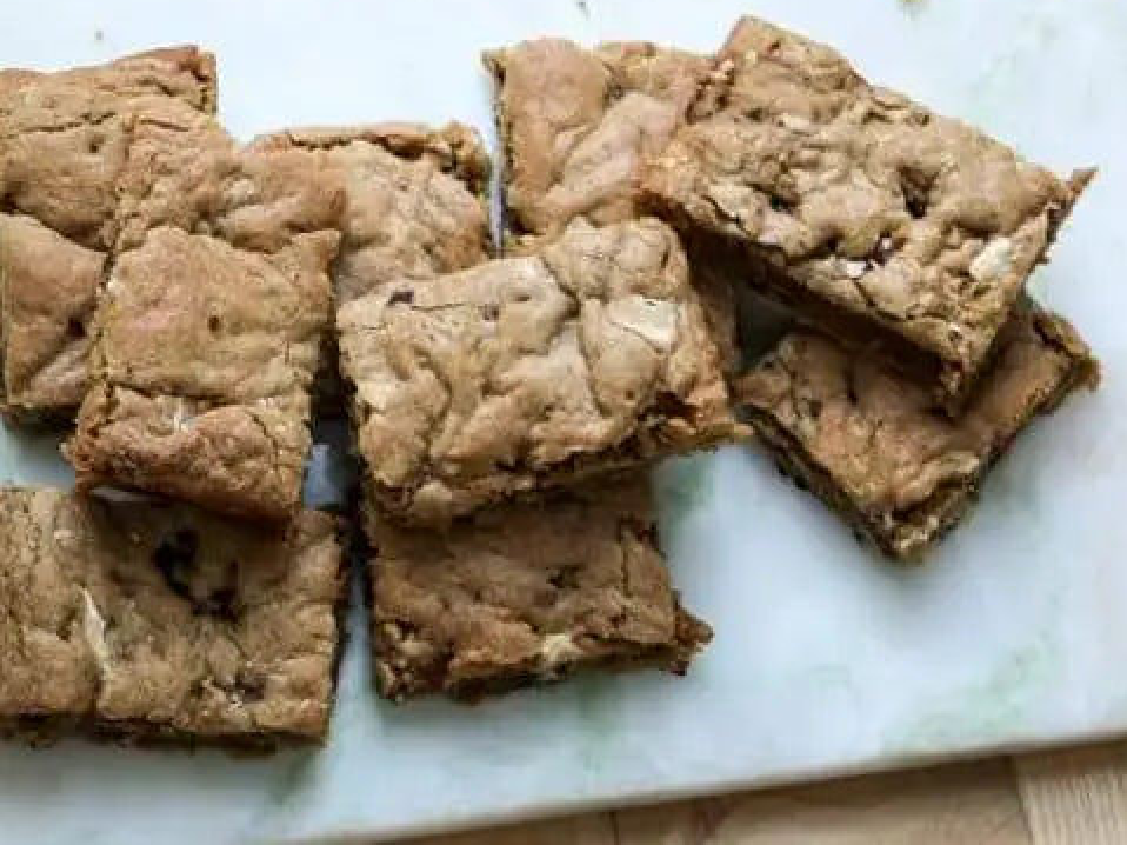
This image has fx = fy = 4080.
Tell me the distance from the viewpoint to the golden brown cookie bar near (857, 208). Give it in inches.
28.4 inches.
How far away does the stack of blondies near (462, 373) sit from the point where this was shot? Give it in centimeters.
71.1 centimeters.
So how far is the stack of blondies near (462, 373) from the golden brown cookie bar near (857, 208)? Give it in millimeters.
77 millimeters.
